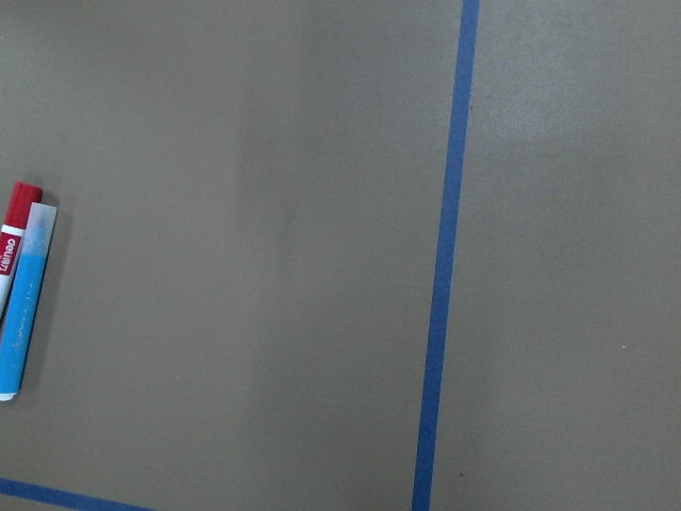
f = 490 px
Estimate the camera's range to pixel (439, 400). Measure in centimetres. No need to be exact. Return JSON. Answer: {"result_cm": 29}
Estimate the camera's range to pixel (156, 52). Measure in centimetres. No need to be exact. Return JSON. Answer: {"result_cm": 34}
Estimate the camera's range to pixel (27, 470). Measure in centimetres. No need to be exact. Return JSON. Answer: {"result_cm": 33}
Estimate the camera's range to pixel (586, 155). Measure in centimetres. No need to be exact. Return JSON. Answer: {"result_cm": 29}
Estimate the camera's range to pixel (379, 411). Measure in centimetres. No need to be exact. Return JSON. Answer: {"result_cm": 29}
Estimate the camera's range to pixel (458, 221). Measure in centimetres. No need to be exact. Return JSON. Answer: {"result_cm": 30}
